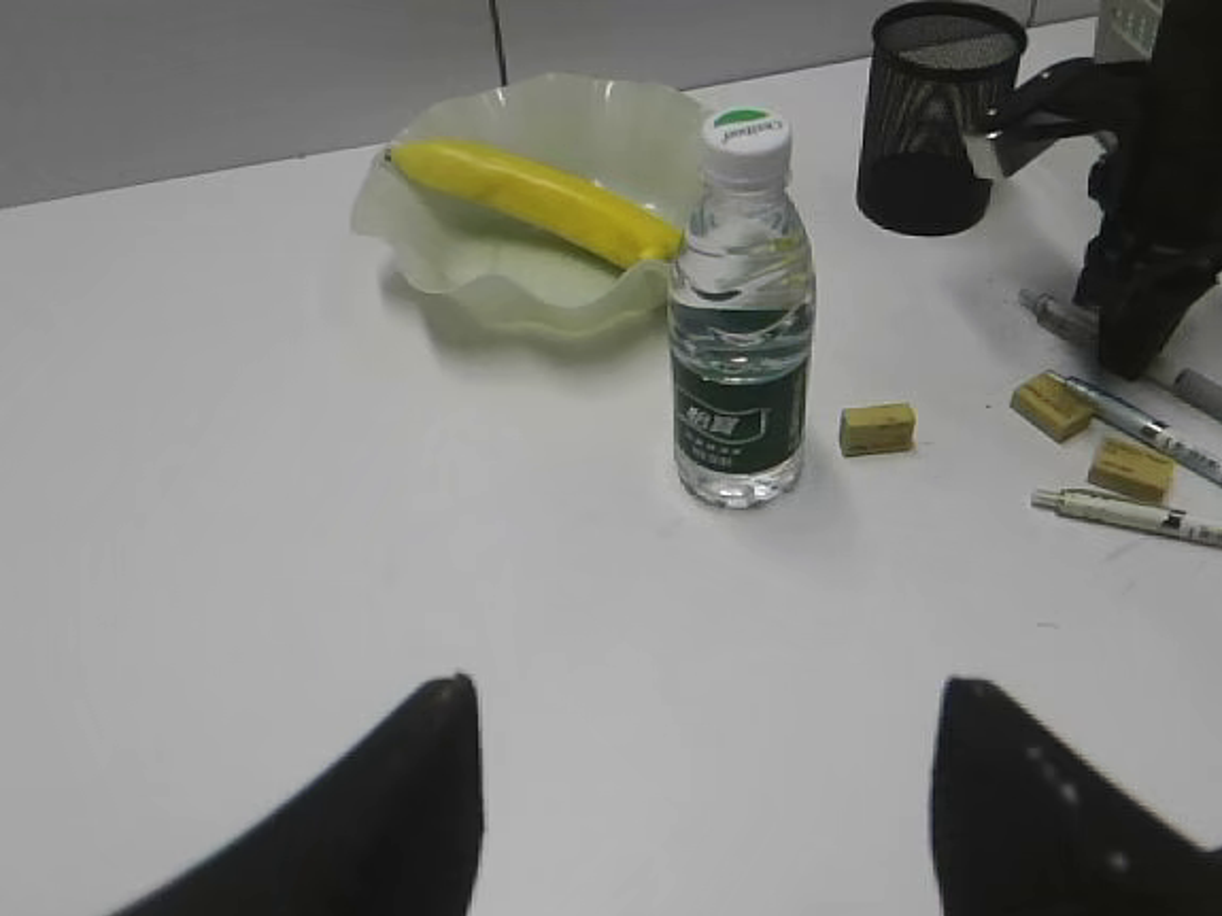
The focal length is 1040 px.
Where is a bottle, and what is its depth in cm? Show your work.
Pixel: (740, 319)
Endpoints: (668, 309), (815, 309)
Size in pixels = 815 - 668 = 147 px
Real size ≈ 5.6 cm
Distance from the camera = focal length × real size / size in pixels = 1040 × 5.6 / 147 = 39.6 cm
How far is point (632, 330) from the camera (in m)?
0.550
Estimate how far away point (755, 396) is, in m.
0.416
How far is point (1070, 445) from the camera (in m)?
0.487
